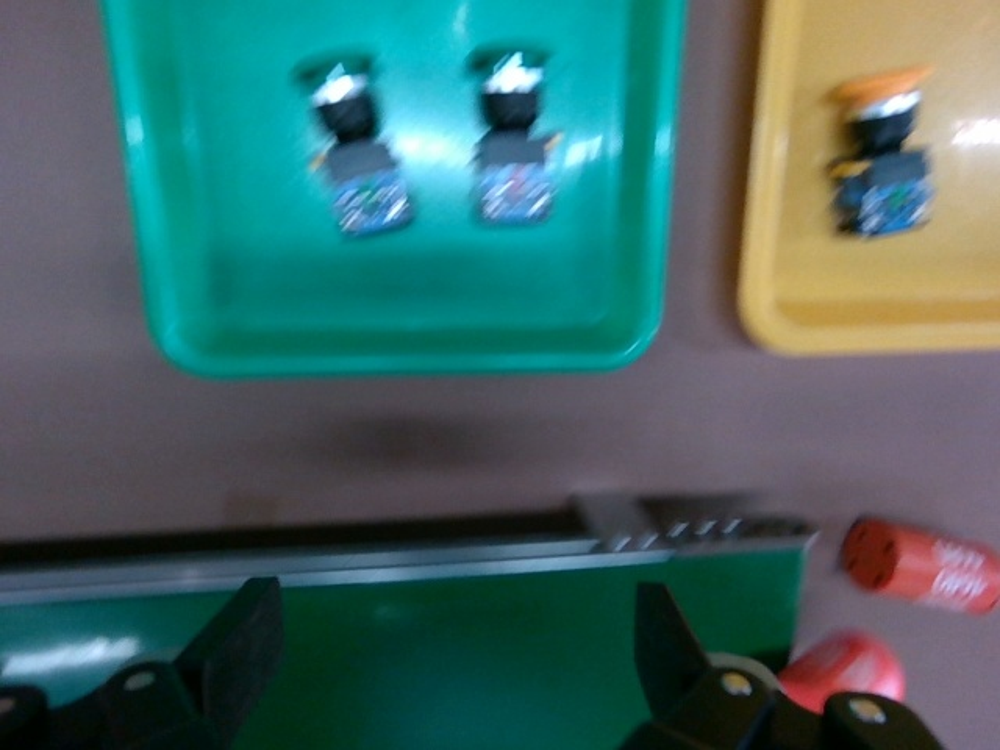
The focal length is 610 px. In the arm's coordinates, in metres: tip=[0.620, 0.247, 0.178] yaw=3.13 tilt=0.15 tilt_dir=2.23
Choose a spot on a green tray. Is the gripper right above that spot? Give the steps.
Green tray: at (258, 289)
Spot straight below the gripper: (449, 409)
Error right in the picture ~ -0.096 m
Error up in the picture ~ 0.069 m
Picture right, in the arm's axes = (cos(yaw), sin(yaw)) = (cos(3.13), sin(3.13)) = (-1.000, 0.012)
Picture up, in the arm's axes = (-sin(yaw), cos(yaw)) = (-0.012, -1.000)
Move = error right * picture right + error up * picture up = -0.096 * (-1.000, 0.012) + 0.069 * (-0.012, -1.000) = (0.095, -0.070) m
Target = tip + move = (0.620, 0.247) + (0.095, -0.070) = (0.715, 0.177) m
Length of the move = sqrt(0.095**2 + (-0.070)**2) = 0.118 m
Lined up (within 0.02 m)? 0.118 >= 0.02, so no
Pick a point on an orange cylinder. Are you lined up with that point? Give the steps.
Orange cylinder: at (891, 558)
Spot straight below the gripper: (449, 409)
Error right in the picture ~ 0.262 m
Error up in the picture ~ -0.099 m
Picture right, in the arm's axes = (cos(yaw), sin(yaw)) = (cos(3.13), sin(3.13)) = (-1.000, 0.012)
Picture up, in the arm's axes = (-sin(yaw), cos(yaw)) = (-0.012, -1.000)
Move = error right * picture right + error up * picture up = 0.262 * (-1.000, 0.012) + (-0.099) * (-0.012, -1.000) = (-0.261, 0.102) m
Target = tip + move = (0.620, 0.247) + (-0.261, 0.102) = (0.359, 0.349) m
Length of the move = sqrt((-0.261)**2 + 0.102**2) = 0.280 m
Lined up (within 0.02 m)? 0.280 >= 0.02, so no
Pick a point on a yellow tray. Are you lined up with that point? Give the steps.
Yellow tray: at (821, 289)
Spot straight below the gripper: (449, 409)
Error right in the picture ~ 0.213 m
Error up in the picture ~ 0.062 m
Picture right, in the arm's axes = (cos(yaw), sin(yaw)) = (cos(3.13), sin(3.13)) = (-1.000, 0.012)
Picture up, in the arm's axes = (-sin(yaw), cos(yaw)) = (-0.012, -1.000)
Move = error right * picture right + error up * picture up = 0.213 * (-1.000, 0.012) + 0.062 * (-0.012, -1.000) = (-0.214, -0.059) m
Target = tip + move = (0.620, 0.247) + (-0.214, -0.059) = (0.406, 0.188) m
Length of the move = sqrt((-0.214)**2 + (-0.059)**2) = 0.222 m
Lined up (within 0.02 m)? 0.222 >= 0.02, so no
